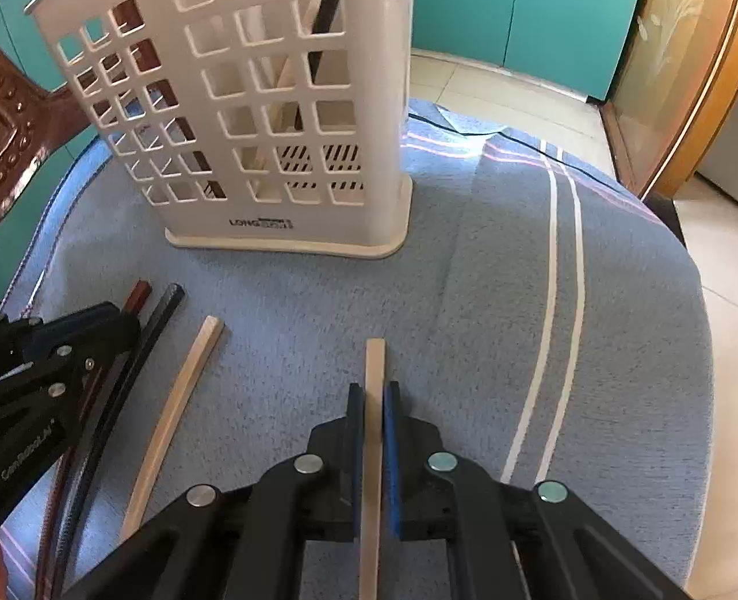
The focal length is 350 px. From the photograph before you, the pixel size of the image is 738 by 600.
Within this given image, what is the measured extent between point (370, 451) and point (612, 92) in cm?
149.9

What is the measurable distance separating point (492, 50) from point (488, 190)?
1.296 meters

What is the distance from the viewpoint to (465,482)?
6.8 cm

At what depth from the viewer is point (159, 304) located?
5.85 inches

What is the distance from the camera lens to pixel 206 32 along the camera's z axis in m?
0.073

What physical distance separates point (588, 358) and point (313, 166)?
0.428ft

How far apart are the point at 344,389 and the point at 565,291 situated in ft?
0.335

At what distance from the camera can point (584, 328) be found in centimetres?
12.9

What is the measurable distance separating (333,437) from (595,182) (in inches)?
8.42

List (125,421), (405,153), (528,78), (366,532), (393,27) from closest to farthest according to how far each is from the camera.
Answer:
(393,27) < (366,532) < (125,421) < (405,153) < (528,78)

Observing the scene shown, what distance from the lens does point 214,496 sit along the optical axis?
0.063 m

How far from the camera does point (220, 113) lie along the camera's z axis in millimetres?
101

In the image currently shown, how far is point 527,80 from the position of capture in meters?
1.083

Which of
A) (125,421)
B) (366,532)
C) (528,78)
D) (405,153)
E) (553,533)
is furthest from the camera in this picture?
(528,78)

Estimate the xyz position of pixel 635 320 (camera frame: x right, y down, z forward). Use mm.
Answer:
(121, 9, 128)

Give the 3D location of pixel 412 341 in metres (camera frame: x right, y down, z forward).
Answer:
(0.017, 0.016, 0.137)

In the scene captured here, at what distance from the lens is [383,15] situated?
0.069 metres

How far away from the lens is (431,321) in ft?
0.459

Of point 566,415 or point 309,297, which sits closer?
point 566,415

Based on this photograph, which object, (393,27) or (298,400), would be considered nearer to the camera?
(393,27)

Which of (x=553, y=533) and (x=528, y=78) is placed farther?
(x=528, y=78)

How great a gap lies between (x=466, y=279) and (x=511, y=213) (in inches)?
1.86

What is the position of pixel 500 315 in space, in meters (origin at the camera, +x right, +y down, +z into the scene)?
(0.053, 0.006, 0.137)
